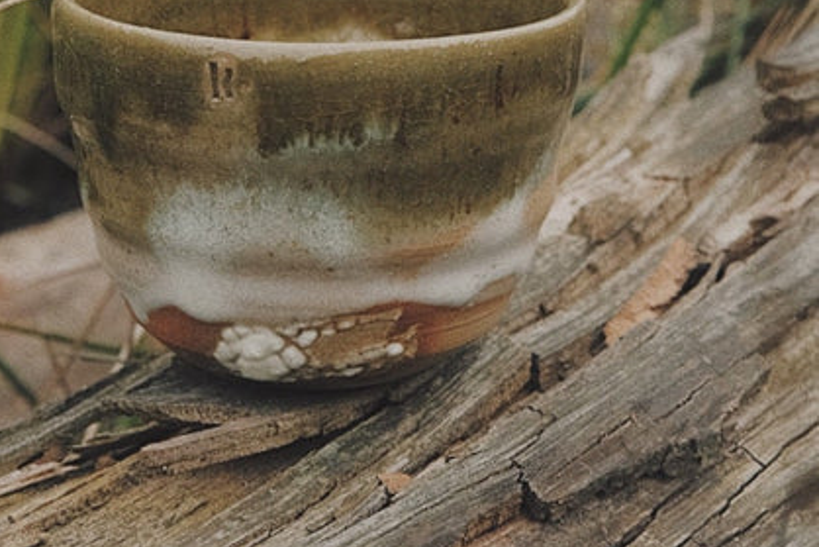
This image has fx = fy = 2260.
Find the depth of the ceramic bowl. Answer: approx. 41.4 centimeters
Tell me the distance between the bowl rim near x=316, y=48 and the ceramic bowl near x=316, y=148. Answer: approx. 1.9 centimeters
The bowl rim — depth? Answer: approx. 41.1 centimeters
